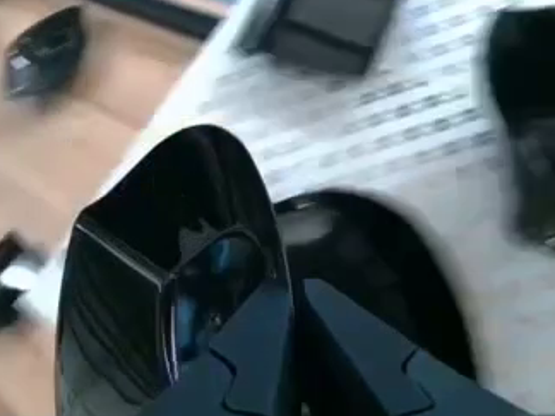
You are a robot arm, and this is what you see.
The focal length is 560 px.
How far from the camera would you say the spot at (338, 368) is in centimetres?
7.7cm
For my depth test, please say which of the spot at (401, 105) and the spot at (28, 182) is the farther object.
The spot at (28, 182)
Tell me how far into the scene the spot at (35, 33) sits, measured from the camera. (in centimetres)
50.1cm
